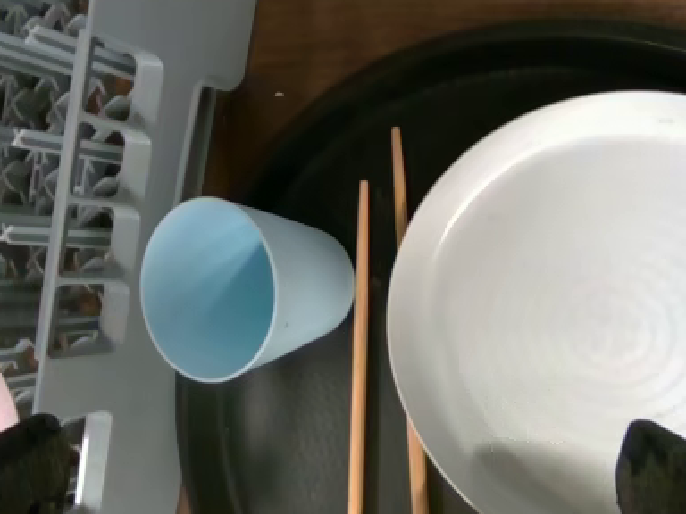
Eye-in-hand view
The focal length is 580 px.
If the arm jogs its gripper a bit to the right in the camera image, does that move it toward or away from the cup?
away from

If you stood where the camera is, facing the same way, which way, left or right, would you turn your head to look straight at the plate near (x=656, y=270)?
right

